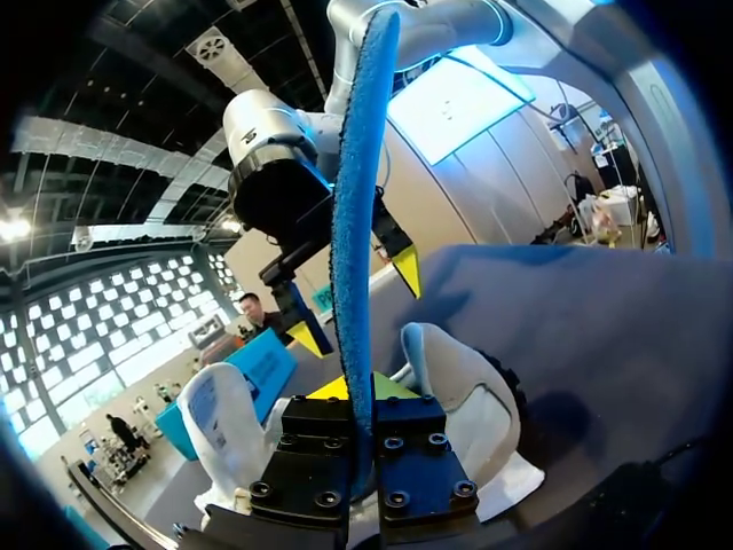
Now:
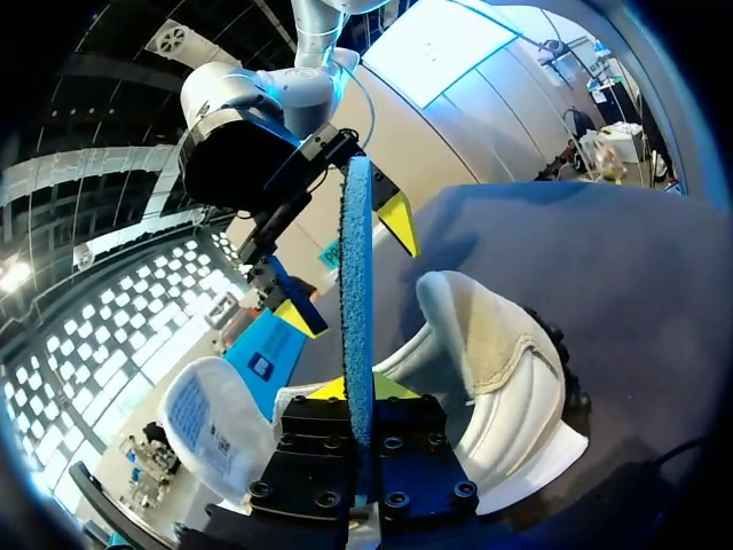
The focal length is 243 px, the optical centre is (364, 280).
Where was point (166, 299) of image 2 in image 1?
[153, 307]
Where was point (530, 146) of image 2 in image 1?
[530, 210]
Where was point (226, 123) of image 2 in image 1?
[279, 159]
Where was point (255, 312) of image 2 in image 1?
[240, 340]
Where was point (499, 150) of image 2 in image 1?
[500, 213]
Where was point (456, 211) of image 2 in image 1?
[452, 268]
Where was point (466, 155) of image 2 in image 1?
[468, 215]
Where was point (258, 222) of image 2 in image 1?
[283, 251]
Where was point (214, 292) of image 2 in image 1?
[201, 312]
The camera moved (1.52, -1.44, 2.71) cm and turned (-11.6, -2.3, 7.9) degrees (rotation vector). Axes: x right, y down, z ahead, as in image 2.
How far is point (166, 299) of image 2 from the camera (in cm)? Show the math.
In image 1: (153, 307)
Lens distortion: too large to triangulate
Estimated depth ≈ 460.8 cm
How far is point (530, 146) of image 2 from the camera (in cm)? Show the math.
In image 1: (530, 210)
Lens distortion: too large to triangulate
Estimated depth ≈ 161.6 cm
